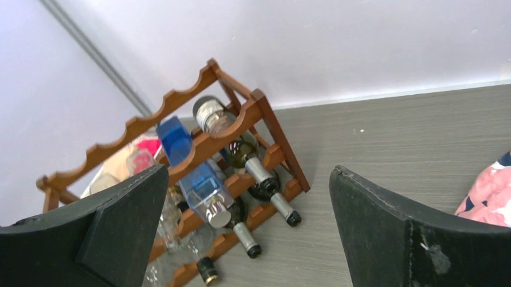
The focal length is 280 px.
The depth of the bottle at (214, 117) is 567 mm.
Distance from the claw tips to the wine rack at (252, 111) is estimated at 292 mm.
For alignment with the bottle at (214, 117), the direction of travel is left.
